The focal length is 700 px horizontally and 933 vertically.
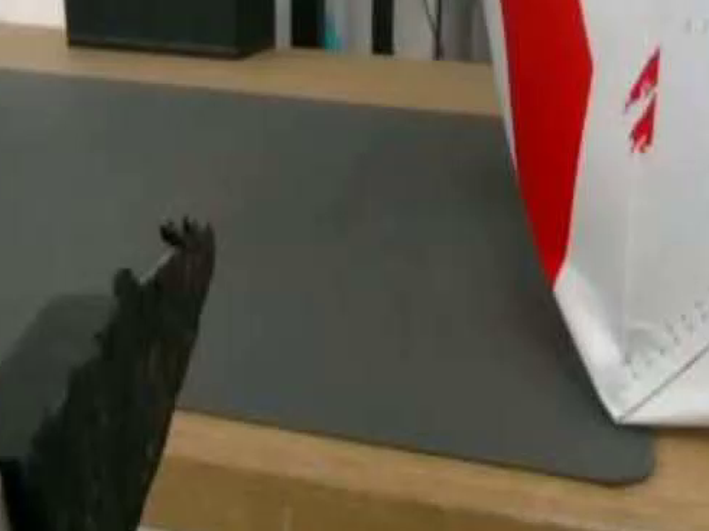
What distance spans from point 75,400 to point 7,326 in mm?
222

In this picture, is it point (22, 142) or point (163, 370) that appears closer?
point (163, 370)

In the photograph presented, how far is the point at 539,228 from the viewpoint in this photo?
0.847ft

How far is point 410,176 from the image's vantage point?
443 millimetres

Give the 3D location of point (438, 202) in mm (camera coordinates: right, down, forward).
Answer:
(49, -28, 403)

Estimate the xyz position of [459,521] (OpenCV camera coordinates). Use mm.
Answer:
(31, 56, 204)

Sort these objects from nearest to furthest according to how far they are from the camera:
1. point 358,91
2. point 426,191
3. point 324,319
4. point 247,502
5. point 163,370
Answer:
point 163,370
point 247,502
point 324,319
point 426,191
point 358,91

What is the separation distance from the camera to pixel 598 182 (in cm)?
22.1

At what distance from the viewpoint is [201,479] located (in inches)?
8.74

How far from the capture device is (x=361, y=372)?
25.6 centimetres

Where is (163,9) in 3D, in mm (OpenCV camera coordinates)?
(-204, -209, 780)

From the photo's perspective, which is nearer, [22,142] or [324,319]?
[324,319]

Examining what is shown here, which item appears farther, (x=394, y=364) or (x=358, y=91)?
(x=358, y=91)

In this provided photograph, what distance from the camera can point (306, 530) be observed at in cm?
21.6

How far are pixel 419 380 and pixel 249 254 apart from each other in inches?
4.78

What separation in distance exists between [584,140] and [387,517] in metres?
0.110

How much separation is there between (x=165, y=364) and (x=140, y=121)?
1.506 feet

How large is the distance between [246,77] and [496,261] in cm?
41.8

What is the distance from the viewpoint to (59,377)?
8.9cm

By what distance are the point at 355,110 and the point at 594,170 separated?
15.02 inches

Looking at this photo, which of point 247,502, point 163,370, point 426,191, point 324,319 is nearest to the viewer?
point 163,370

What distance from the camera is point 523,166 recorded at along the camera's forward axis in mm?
266

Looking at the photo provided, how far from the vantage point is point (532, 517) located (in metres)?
0.200
